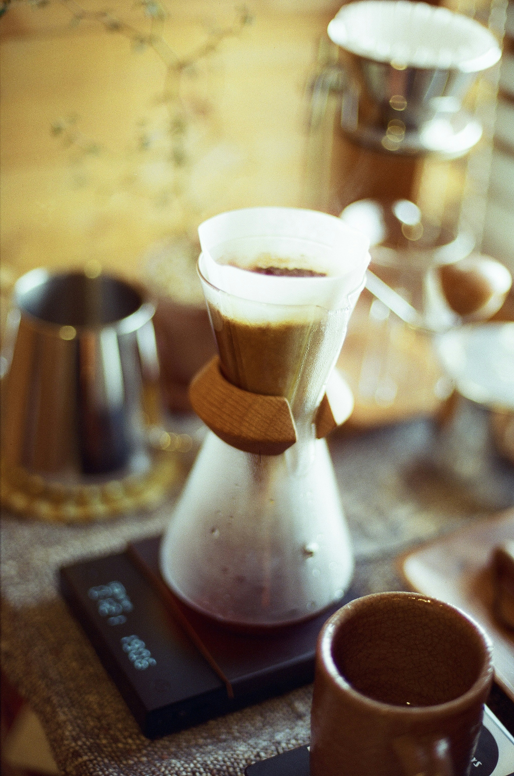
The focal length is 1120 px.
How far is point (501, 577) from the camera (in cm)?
67.0
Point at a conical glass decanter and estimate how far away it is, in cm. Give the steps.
Location: (287, 354)
Endpoints: (250, 627), (287, 211)
Size in pixels = √((287 - 250)² + (627 - 211)²) = 418 px
Real size ≈ 22.2 cm
Distance from the camera = focal length × real size / size in pixels = 1120 × 22.2 / 418 = 59.5 cm
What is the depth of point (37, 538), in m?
0.748
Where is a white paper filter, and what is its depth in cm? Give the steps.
Location: (290, 244)
Endpoints: (201, 246), (366, 266)
Size in pixels = √((366 - 201)² + (266 - 246)²) = 166 px
Real size ≈ 8.6 cm
Distance from the camera = focal length × real size / size in pixels = 1120 × 8.6 / 166 = 58.0 cm
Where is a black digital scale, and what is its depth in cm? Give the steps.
Location: (179, 643)
Endpoints: (63, 594), (307, 683)
Size in pixels = √((307 - 63)² + (683 - 594)²) = 260 px
Real size ≈ 14.4 cm
Distance from the camera = focal length × real size / size in pixels = 1120 × 14.4 / 260 = 62.0 cm
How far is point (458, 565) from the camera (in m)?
0.683
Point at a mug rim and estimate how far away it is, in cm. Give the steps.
Location: (392, 707)
Endpoints: (318, 642), (490, 679)
Size in pixels = √((490 - 318)² + (679 - 642)²) = 176 px
Real size ≈ 7.8 cm
Distance from the camera = focal length × real size / size in pixels = 1120 × 7.8 / 176 = 49.6 cm
